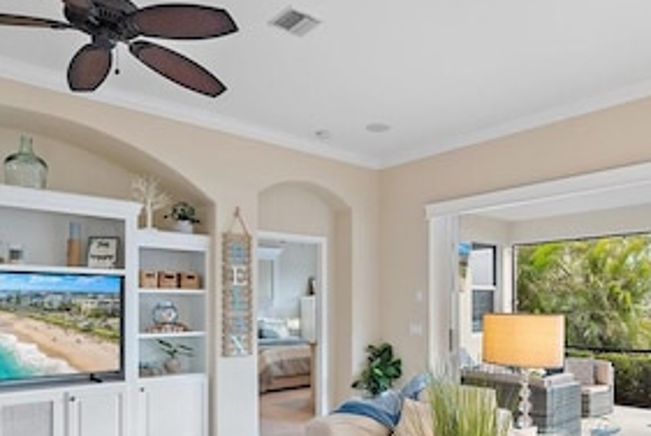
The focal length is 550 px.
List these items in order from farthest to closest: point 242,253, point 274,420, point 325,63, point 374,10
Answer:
1. point 274,420
2. point 242,253
3. point 325,63
4. point 374,10

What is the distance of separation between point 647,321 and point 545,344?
18.0 feet

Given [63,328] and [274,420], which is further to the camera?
[274,420]

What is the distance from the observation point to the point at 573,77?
393cm

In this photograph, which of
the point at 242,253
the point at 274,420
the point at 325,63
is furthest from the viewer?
the point at 274,420

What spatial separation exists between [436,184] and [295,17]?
2.62 m

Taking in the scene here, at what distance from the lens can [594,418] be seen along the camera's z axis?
20.2 feet

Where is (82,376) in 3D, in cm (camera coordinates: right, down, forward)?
(-184, 126, 420)

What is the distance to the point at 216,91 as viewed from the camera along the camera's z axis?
2.85 meters

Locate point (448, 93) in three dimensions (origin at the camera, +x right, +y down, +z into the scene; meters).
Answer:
(0.96, -0.88, 4.31)

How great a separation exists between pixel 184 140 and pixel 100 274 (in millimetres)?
1289

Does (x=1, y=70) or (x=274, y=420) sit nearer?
(x=1, y=70)

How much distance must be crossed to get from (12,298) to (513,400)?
420cm

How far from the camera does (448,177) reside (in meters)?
5.38

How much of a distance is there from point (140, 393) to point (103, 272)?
38.8 inches

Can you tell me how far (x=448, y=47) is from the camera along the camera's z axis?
3616 millimetres

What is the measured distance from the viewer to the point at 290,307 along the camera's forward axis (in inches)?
368

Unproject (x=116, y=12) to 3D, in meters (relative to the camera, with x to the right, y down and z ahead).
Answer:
(-0.80, -0.77, 2.42)

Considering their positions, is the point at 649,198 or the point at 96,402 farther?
the point at 649,198

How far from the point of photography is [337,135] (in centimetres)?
535

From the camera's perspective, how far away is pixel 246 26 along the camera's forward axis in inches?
135

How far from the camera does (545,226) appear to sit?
8.13 m

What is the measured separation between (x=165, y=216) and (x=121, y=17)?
2835 millimetres
